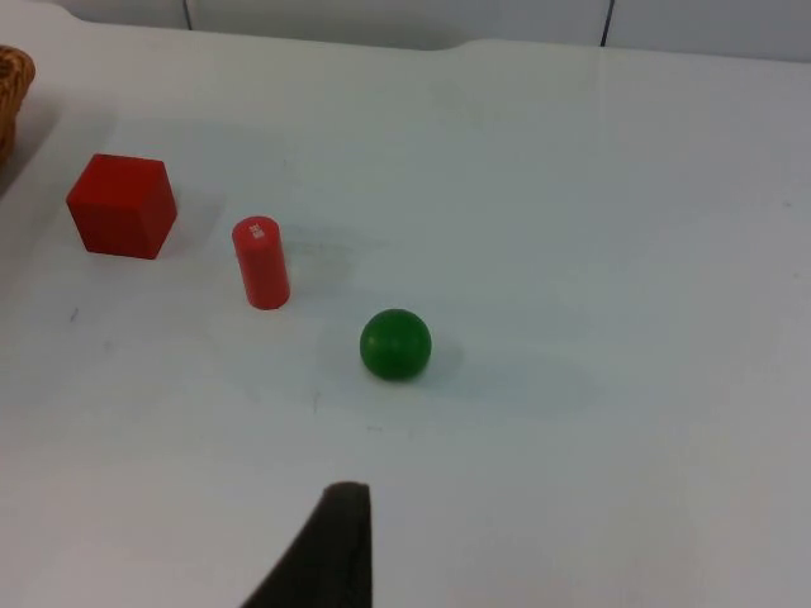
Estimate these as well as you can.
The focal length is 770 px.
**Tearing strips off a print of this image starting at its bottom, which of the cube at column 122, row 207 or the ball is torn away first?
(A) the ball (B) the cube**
A

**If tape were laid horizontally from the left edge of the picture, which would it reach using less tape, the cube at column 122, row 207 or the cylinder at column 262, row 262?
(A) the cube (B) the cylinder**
A

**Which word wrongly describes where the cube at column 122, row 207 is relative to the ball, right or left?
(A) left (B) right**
B

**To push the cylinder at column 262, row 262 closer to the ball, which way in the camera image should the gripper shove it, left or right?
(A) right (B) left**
A

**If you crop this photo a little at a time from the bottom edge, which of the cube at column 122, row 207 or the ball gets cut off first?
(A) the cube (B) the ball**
B

